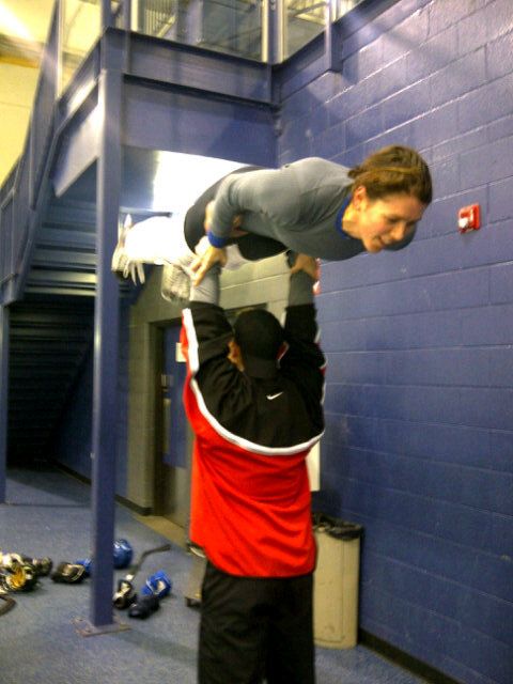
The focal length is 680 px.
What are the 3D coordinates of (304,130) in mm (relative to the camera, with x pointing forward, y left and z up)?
(4012, -281, 1245)

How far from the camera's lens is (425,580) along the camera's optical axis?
309 cm

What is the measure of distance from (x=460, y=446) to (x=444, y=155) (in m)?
1.28

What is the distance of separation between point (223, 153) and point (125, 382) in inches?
139

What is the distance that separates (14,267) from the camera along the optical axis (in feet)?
20.4

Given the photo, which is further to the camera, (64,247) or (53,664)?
(64,247)

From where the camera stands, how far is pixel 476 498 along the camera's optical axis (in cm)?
284

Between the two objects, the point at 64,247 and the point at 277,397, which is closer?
the point at 277,397

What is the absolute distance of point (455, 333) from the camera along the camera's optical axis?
2.94 metres

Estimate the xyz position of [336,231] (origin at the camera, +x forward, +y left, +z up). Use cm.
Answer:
(173, -20, 28)

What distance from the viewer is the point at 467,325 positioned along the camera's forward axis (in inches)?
113

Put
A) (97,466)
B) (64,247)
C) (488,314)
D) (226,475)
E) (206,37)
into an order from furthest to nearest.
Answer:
(64,247) → (206,37) → (97,466) → (488,314) → (226,475)

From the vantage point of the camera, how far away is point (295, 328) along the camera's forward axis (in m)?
2.04

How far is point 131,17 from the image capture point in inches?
152

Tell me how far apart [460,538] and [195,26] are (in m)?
3.75

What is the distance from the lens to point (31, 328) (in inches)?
314

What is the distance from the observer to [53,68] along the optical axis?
4.83 m

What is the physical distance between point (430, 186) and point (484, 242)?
1355mm

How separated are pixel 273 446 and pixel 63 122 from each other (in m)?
3.45

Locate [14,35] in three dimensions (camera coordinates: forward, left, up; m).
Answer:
(10.32, 3.67, 4.65)

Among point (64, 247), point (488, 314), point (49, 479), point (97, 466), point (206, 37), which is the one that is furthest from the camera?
point (49, 479)

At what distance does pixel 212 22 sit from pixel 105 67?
1.32 m

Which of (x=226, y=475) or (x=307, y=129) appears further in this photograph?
(x=307, y=129)
